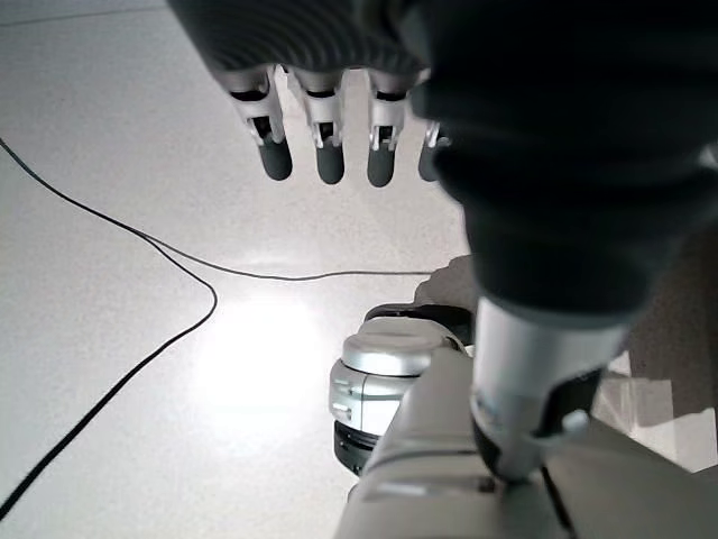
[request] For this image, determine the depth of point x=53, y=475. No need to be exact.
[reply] 28 inches
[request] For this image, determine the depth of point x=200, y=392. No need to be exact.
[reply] 26 inches
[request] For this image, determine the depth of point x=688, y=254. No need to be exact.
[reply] 22 inches
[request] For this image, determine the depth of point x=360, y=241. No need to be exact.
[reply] 26 inches
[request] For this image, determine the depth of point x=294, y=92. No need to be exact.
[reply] 28 inches
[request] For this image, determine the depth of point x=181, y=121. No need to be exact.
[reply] 29 inches
